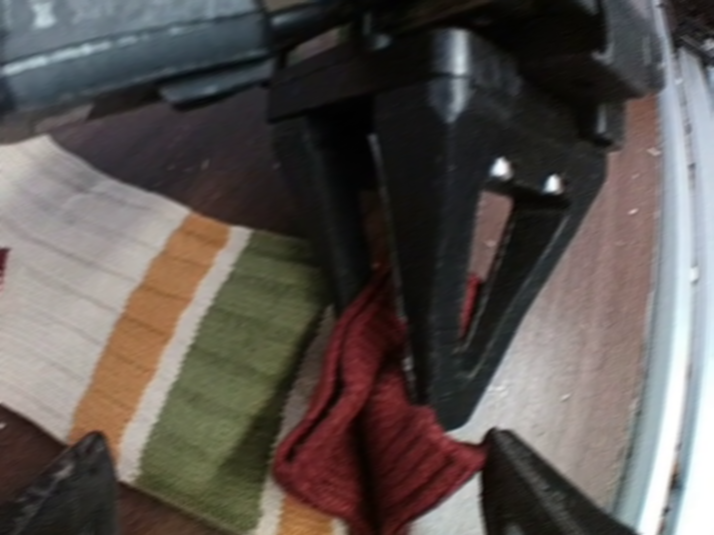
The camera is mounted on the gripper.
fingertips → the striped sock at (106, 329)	6.6 cm
